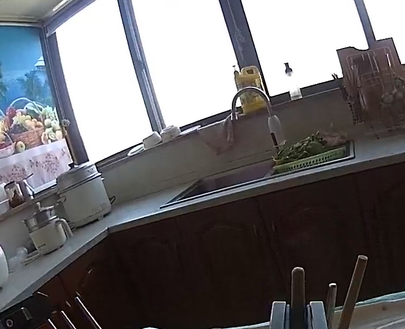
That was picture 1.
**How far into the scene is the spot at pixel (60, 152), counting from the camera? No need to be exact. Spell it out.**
two hundred twenty-eight centimetres

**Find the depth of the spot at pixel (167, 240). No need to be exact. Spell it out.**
one hundred forty centimetres

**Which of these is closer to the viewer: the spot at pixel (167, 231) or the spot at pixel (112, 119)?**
the spot at pixel (167, 231)

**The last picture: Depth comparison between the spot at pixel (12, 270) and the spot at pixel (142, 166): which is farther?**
the spot at pixel (142, 166)

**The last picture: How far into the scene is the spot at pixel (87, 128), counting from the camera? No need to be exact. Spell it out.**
two hundred forty centimetres

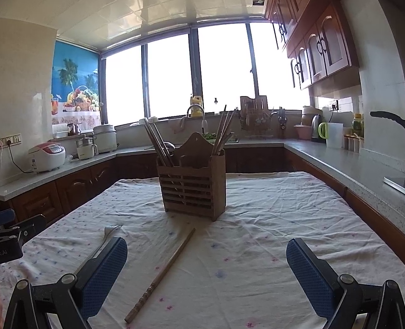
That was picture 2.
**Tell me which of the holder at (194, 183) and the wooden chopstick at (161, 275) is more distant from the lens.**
the holder

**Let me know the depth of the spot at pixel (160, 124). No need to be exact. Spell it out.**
two hundred nine centimetres

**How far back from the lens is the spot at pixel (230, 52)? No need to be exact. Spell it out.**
one hundred ninety-six centimetres

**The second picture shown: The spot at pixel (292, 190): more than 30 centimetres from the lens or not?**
yes

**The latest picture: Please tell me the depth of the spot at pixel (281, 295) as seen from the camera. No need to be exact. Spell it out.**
eighteen centimetres

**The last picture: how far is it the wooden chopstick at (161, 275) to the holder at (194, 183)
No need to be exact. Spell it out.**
twenty-one centimetres

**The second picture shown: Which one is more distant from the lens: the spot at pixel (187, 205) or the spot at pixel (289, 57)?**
the spot at pixel (289, 57)

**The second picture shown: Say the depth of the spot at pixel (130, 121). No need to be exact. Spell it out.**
two hundred thirty-five centimetres

